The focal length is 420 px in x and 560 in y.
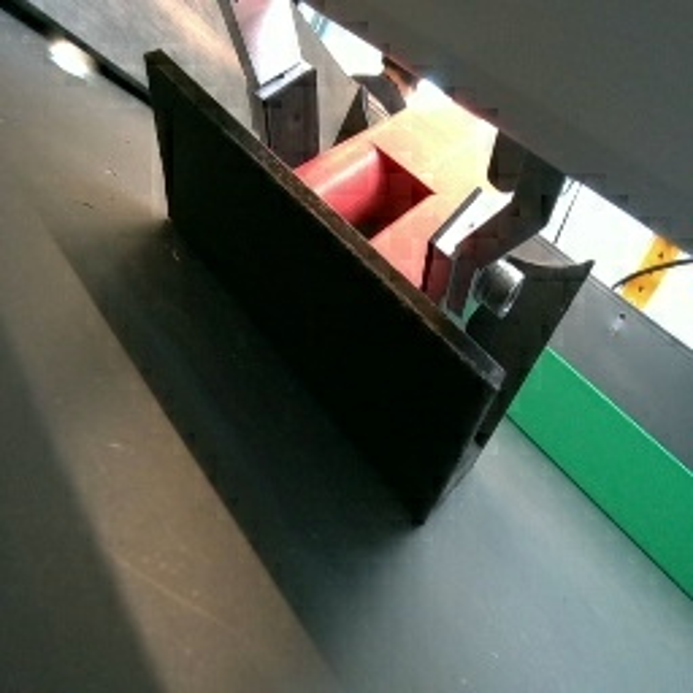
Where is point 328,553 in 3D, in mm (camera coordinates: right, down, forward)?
(-2, 29, 77)

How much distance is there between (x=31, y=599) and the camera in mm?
43

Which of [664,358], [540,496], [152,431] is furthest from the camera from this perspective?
[664,358]

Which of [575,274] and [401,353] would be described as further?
[575,274]

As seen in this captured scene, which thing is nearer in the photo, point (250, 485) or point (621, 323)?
point (250, 485)

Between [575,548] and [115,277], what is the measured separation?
0.192 m

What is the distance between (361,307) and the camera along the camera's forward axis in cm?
9.4

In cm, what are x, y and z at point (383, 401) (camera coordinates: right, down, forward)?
(1.1, 1.0, 10.0)

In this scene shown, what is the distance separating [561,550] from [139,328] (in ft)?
0.543

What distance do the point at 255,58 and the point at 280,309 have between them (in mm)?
64

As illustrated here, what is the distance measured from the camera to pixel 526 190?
0.096 m

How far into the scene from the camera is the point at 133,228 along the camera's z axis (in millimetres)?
128

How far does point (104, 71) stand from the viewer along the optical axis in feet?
0.911

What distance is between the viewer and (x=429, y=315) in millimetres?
83

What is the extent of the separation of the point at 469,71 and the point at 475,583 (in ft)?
0.282

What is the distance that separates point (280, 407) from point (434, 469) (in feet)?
0.128

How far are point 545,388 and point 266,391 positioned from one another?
271 mm

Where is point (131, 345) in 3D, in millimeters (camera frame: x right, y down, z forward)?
(-42, 0, 85)

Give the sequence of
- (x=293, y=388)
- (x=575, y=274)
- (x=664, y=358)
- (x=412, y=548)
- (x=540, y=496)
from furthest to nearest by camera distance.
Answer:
(x=664, y=358) → (x=540, y=496) → (x=575, y=274) → (x=293, y=388) → (x=412, y=548)

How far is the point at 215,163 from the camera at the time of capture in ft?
0.376

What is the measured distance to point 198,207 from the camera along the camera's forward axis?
0.424ft

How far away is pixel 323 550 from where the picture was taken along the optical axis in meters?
0.077

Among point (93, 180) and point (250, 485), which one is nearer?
point (250, 485)
